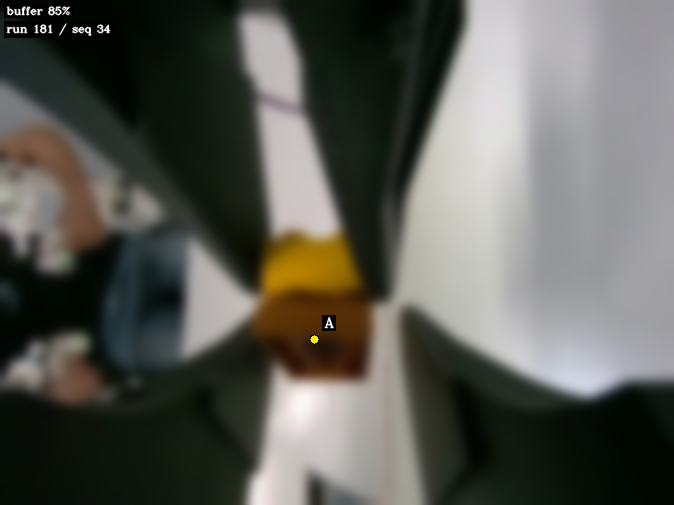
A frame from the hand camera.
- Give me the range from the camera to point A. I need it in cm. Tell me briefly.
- About 12.1 centimeters from the camera.
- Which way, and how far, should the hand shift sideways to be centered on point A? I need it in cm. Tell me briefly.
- Roughly 0.6 centimeters to the left.
